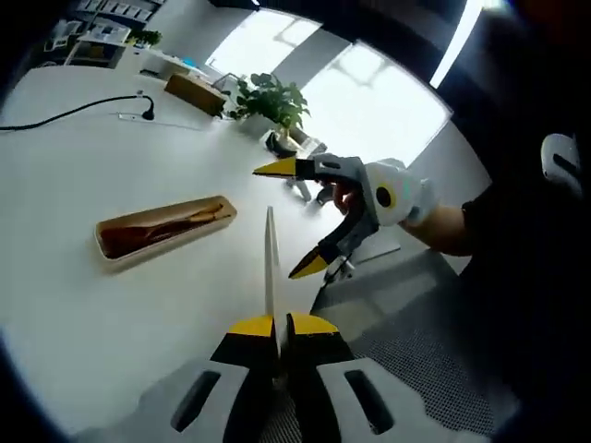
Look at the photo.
Which is nearer to us in this shot, point (420, 326) or point (390, 74)?
=> point (420, 326)
Seen from the camera, which is farther off, point (199, 168) or the cutlery case seen at (164, 230)?
=> point (199, 168)
Work out how far point (201, 134) is from the camera's viewpoint. In inches, please. A rough figure will do. Leave out the unit.
=> 21
